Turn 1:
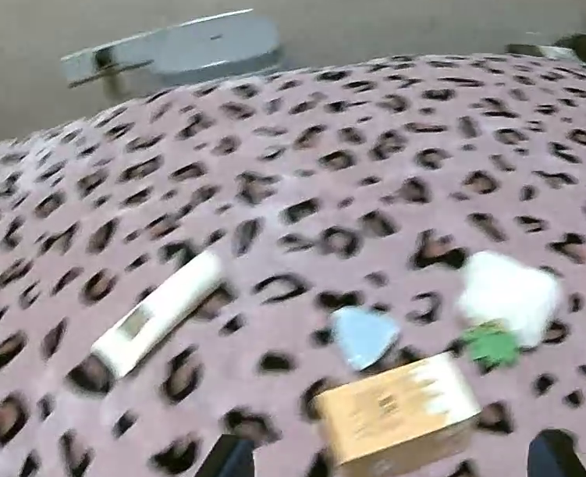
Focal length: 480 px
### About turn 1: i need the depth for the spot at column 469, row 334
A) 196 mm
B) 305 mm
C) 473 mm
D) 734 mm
B

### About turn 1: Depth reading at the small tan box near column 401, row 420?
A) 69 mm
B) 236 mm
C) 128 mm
B

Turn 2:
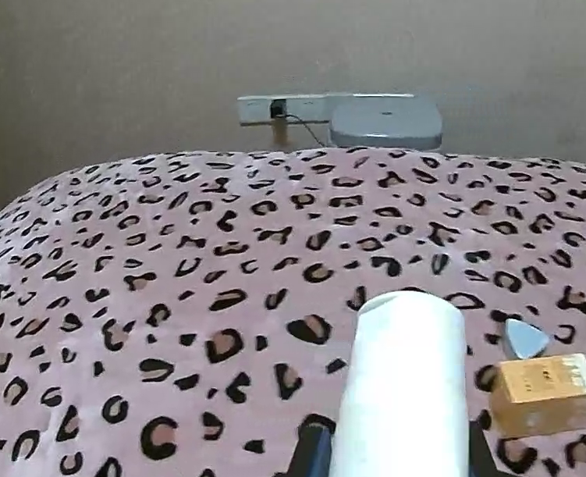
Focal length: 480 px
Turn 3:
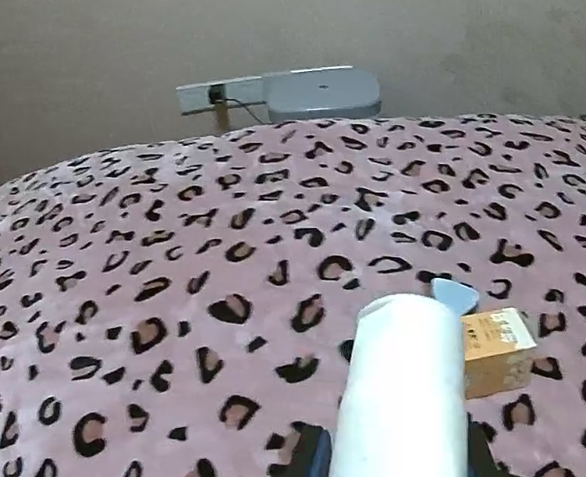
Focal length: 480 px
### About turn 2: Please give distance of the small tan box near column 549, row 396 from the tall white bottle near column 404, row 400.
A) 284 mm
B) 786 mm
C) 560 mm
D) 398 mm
A

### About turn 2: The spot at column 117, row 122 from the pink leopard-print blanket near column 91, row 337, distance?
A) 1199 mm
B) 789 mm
A

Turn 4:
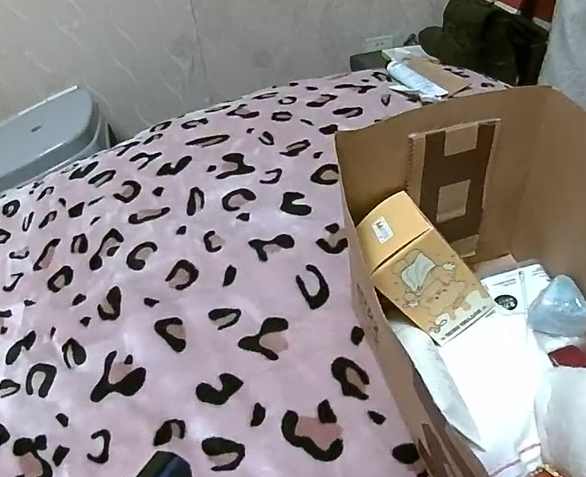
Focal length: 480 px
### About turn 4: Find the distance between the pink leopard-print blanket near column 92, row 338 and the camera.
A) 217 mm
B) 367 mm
B

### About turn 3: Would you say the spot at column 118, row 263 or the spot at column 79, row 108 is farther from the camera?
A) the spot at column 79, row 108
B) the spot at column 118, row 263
A

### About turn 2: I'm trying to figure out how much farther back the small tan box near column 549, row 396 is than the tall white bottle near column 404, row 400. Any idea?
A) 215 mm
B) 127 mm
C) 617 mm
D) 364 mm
A

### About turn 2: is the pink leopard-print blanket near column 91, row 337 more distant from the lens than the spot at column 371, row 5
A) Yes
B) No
B

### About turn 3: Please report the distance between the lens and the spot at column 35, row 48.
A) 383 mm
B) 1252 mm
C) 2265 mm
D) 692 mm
B

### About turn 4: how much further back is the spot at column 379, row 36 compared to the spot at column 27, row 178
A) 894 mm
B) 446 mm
B

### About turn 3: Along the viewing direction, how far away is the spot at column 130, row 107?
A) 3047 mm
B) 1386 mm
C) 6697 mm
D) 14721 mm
B

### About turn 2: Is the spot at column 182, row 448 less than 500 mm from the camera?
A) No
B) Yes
B

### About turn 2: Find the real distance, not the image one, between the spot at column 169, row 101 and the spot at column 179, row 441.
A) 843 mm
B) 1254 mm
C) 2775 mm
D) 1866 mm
B

